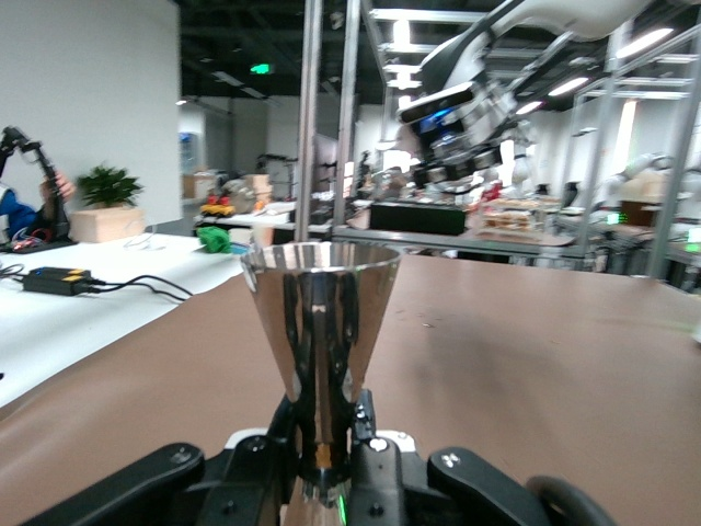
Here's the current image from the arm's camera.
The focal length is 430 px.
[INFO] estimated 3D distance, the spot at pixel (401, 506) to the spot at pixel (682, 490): 44.8 centimeters
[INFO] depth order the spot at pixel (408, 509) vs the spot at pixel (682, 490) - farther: The spot at pixel (682, 490)
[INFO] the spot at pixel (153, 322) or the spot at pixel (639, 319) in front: The spot at pixel (153, 322)
